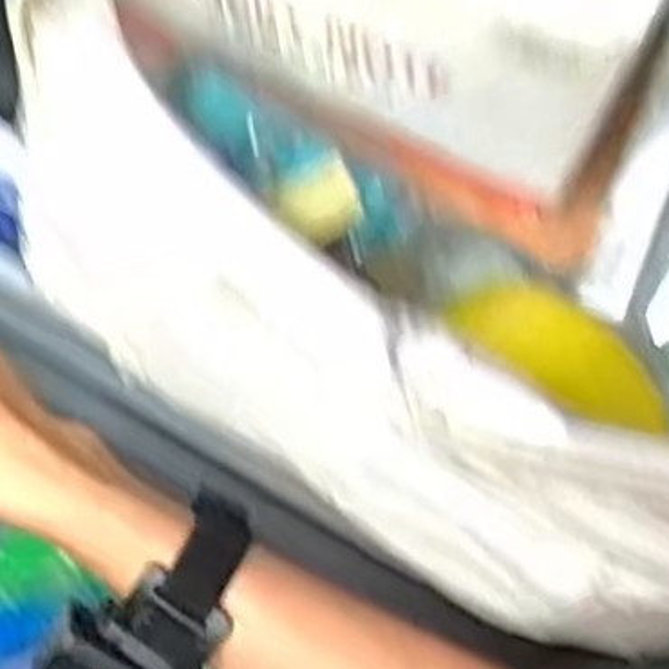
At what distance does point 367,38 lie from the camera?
372 millimetres

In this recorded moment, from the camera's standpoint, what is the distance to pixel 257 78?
0.40 m

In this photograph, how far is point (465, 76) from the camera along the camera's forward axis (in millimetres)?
363

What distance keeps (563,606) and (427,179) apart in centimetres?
14.3

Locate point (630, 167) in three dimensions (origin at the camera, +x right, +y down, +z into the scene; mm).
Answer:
(89, -51, 396)

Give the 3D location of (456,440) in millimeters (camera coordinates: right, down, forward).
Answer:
(30, 26, 316)

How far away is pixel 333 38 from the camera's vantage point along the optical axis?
1.240 feet

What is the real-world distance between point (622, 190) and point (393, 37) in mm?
88

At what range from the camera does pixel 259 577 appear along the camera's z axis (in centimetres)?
42.2

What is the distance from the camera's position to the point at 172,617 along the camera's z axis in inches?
16.19

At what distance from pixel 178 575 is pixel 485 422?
0.475 feet

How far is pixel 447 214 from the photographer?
42.2 centimetres

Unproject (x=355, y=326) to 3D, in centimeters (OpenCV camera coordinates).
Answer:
(0.5, -0.2, 31.7)

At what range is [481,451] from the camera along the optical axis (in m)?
0.32

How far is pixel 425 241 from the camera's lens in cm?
42.0
